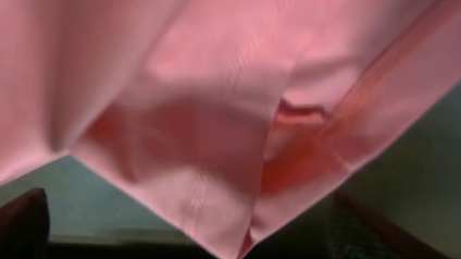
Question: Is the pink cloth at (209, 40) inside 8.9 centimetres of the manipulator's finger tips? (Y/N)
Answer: Y.

